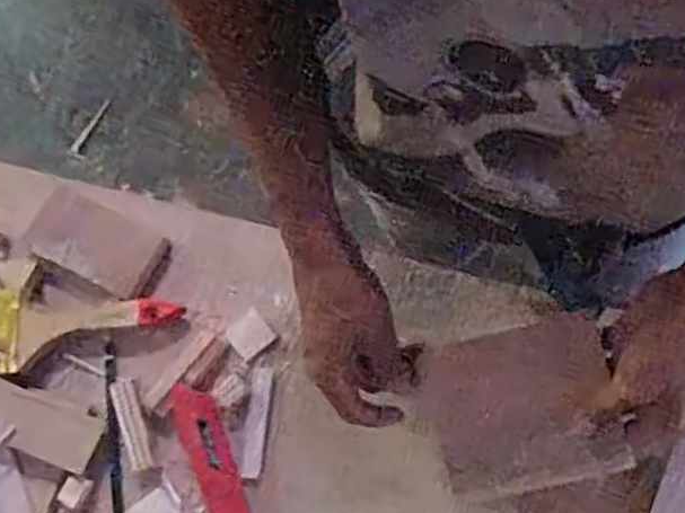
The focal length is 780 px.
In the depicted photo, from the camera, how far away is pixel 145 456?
62.2 centimetres

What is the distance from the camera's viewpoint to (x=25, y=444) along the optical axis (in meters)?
0.621

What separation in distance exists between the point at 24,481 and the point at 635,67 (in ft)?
1.758

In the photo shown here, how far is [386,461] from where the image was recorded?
23.80 inches

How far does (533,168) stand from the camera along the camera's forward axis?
39.3cm

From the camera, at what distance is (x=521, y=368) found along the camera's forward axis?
532 millimetres

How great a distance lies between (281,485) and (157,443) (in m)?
0.102

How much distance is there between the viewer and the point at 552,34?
0.306 m

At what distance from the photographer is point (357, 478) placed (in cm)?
60.4

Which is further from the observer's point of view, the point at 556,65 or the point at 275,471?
the point at 275,471

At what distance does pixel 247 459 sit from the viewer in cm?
61.1

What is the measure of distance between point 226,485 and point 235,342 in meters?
0.111

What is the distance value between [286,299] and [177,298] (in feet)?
0.288

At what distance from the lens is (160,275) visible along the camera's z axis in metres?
0.661

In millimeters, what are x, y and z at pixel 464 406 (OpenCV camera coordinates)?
(89, 109, 553)

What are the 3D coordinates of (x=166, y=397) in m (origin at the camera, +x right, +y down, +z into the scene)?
(-0.136, 0.112, 0.629)

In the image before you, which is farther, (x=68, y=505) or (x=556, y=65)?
(x=68, y=505)

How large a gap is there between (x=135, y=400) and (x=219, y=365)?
0.070 metres

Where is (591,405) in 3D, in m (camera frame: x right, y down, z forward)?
(0.169, 0.101, 0.508)

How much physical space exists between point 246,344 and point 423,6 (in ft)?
1.256
